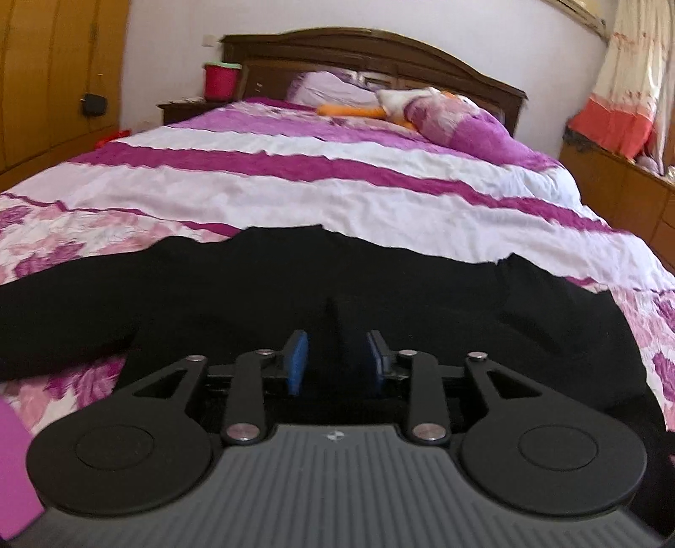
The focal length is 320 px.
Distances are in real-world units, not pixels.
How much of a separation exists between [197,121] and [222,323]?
1.159m

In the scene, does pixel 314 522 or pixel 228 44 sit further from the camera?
pixel 228 44

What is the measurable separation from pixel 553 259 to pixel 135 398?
19.43 inches

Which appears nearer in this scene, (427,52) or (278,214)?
(278,214)

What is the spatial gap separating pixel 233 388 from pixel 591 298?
407 millimetres

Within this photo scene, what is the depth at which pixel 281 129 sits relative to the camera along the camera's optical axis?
39.96 inches

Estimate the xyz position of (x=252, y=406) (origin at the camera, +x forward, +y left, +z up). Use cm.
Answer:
(6.9, 2.0, -3.4)

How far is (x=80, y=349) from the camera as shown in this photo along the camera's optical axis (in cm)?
14.9

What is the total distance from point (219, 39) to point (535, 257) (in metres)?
2.304

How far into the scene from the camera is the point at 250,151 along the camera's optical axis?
0.661 m

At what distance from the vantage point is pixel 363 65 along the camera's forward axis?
174.9 centimetres

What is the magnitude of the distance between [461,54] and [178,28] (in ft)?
6.660

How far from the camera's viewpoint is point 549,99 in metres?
1.743

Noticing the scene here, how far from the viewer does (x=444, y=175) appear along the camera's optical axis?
67.4 cm

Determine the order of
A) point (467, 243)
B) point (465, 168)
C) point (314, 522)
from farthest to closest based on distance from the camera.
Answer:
point (465, 168), point (467, 243), point (314, 522)

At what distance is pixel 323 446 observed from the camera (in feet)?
0.183

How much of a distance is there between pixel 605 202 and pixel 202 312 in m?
2.227

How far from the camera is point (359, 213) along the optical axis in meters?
0.400

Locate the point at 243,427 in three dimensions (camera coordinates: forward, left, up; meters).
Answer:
(0.061, 0.021, -0.036)

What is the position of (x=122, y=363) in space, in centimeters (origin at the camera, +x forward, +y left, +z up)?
(16.0, 13.7, -6.3)

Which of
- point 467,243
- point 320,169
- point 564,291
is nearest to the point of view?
point 564,291

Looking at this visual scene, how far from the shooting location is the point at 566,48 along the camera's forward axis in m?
1.485

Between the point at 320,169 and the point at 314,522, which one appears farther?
the point at 320,169
